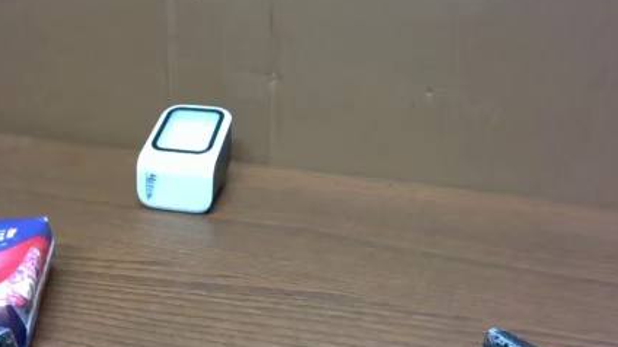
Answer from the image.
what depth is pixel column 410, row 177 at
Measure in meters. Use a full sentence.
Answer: Along the camera's viewing axis, pixel column 410, row 177 is 0.635 metres out.
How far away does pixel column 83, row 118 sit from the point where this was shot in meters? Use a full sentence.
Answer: The photo places pixel column 83, row 118 at a depth of 0.694 metres.
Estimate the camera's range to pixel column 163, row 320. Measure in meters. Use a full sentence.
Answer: Pixel column 163, row 320 has a depth from the camera of 0.360 metres.
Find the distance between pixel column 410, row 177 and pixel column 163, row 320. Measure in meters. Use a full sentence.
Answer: From pixel column 410, row 177 to pixel column 163, row 320 it is 0.383 metres.
